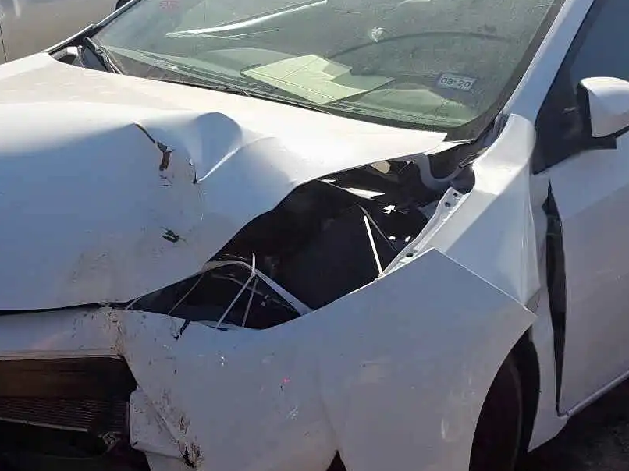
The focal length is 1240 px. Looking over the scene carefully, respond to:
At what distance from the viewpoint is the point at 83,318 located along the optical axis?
8.68 feet

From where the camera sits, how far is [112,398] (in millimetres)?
2703

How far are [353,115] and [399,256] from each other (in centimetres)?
69

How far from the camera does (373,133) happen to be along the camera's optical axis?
316 cm

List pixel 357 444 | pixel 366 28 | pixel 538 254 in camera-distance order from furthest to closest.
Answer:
pixel 366 28, pixel 538 254, pixel 357 444

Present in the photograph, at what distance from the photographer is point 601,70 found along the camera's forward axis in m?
3.47

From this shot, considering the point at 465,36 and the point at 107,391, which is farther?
the point at 465,36

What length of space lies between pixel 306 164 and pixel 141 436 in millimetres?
723

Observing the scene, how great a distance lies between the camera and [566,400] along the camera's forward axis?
11.0 feet

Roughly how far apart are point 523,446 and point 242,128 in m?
1.12

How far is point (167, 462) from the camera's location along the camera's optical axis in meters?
2.62

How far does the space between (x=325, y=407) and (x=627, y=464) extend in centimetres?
159

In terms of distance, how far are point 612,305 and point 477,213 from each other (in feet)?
2.45

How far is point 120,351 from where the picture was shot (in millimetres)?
2622

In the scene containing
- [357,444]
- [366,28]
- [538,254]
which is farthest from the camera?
[366,28]

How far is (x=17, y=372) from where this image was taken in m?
2.71

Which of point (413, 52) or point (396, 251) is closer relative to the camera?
point (396, 251)

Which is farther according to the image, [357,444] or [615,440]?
[615,440]

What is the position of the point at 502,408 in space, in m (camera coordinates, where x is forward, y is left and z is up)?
(3.01, -0.46, -0.42)

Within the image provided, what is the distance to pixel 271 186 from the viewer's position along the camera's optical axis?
278 cm

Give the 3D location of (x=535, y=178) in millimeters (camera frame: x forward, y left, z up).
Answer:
(3142, -562, 144)

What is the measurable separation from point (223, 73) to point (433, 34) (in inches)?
24.6

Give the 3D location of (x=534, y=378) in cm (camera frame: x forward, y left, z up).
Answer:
(317, -56, -37)
